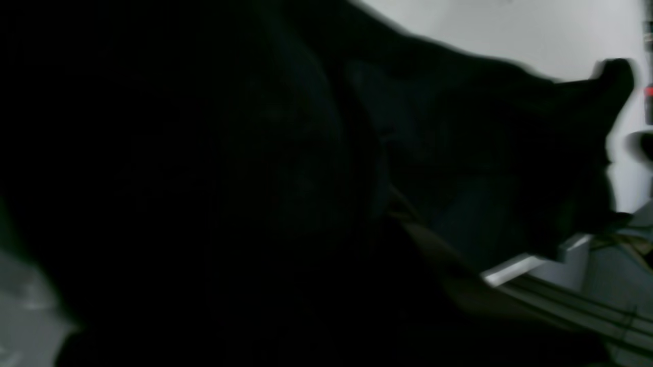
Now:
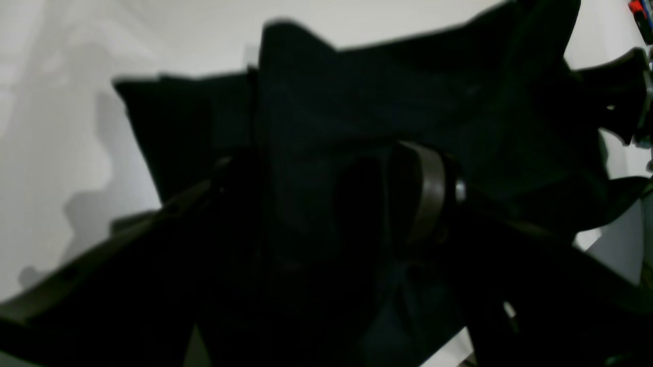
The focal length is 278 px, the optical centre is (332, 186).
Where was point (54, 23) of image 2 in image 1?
out of view
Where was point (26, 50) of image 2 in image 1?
out of view
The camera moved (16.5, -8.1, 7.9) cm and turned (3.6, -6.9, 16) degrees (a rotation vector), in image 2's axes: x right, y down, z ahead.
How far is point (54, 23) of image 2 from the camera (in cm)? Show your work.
Match in image 1: out of view, so can't triangulate
Depth by eye ~ 13.0 cm
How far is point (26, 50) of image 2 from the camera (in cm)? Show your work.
Match in image 1: out of view, so can't triangulate
Depth by eye ~ 12.6 cm
